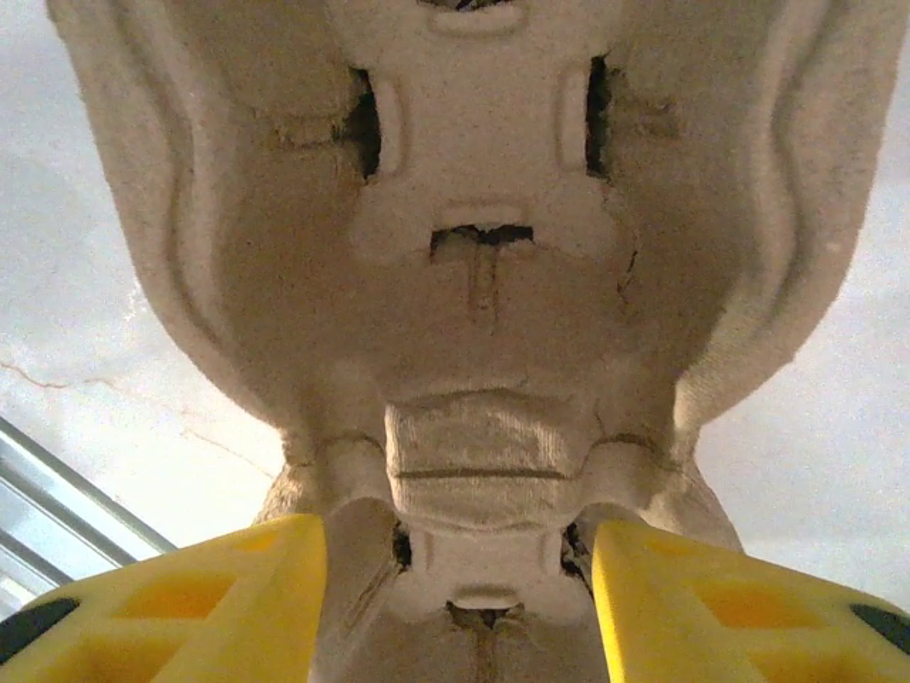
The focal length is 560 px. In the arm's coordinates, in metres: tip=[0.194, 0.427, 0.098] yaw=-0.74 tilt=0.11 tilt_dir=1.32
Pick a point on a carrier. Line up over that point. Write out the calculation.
Carrier: at (484, 285)
Spot straight below the gripper: (461, 519)
Gap right in the image ≈ 0.003 m
Gap up in the image ≈ 0.035 m
Image right, in the arm's axes = (cos(yaw), sin(yaw)) = (cos(-0.74), sin(-0.74)) = (0.738, -0.674)
Image up, in the arm's axes = (-sin(yaw), cos(yaw)) = (0.674, 0.738)
Move = gap right * image right + gap up * image up = 0.003 * (0.738, -0.674) + 0.035 * (0.674, 0.738) = (0.026, 0.024) m
Goal = tip + move = (0.194, 0.427) + (0.026, 0.024) = (0.220, 0.451) m
Length of the move = sqrt(0.026^2 + 0.024^2) = 0.035 m
Lined up already (within 0.02 m)? 0.035 >= 0.02, so no
